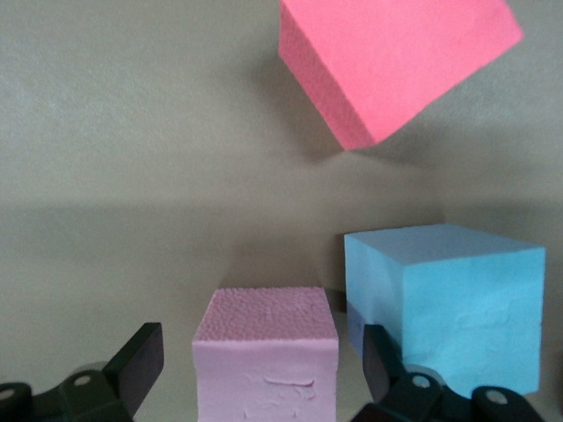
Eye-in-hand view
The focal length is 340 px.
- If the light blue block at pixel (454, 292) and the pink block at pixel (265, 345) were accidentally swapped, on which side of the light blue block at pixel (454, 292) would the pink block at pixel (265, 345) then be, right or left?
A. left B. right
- B.
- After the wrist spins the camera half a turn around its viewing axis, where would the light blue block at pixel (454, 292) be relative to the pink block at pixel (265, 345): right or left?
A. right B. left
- B.
